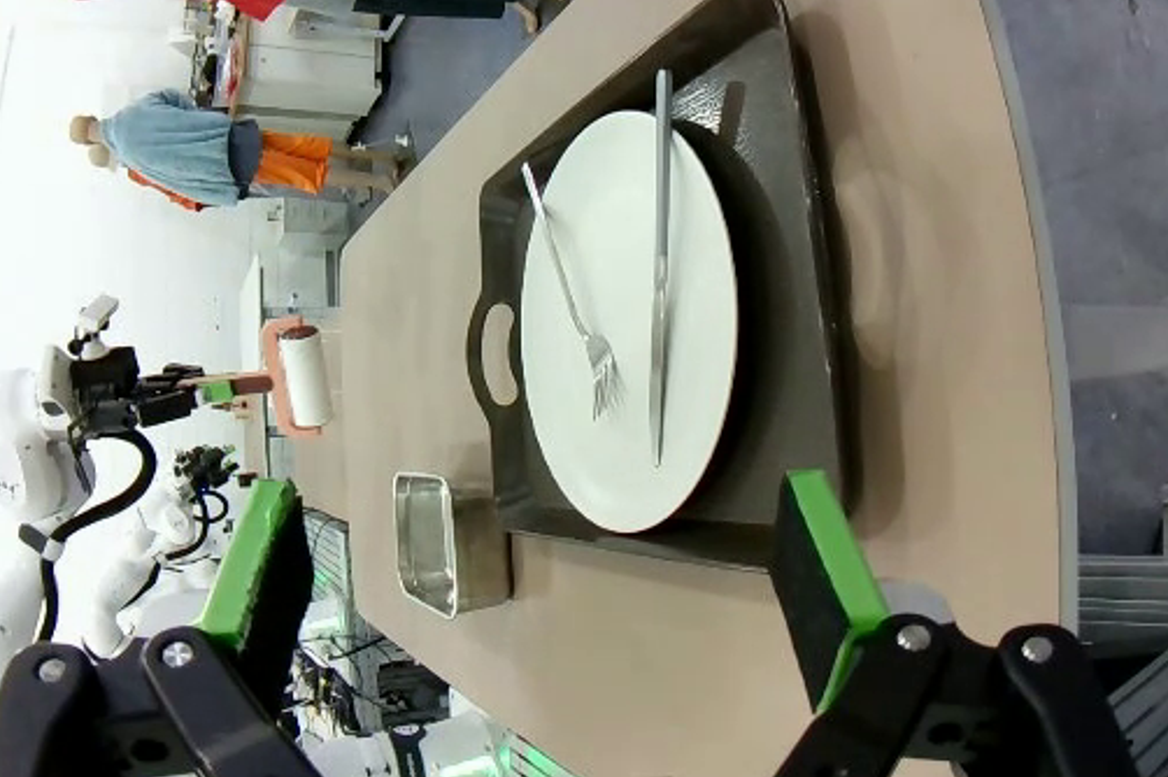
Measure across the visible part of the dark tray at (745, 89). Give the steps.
True size ≈ 29.2 cm
Edge pixels: (633, 58), (671, 557)
Size in pixels = √((671 − 633)² + (557 − 58)²) = 500 px
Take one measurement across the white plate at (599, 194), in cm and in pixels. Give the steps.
True size ≈ 25.4 cm
Edge pixels: (629, 112), (629, 531)
Size in pixels = 531 − 112 = 419 px
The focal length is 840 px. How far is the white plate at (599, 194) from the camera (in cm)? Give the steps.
Depth = focal length × true size / size in pixels = 840 × 25.4 / 419 = 50.9 cm
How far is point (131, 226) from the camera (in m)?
4.579
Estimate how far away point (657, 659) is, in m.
0.496
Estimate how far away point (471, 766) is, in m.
1.045
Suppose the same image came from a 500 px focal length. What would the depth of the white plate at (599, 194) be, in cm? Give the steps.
Depth = focal length × true size / size in pixels = 500 × 25.4 / 419 = 30.3 cm
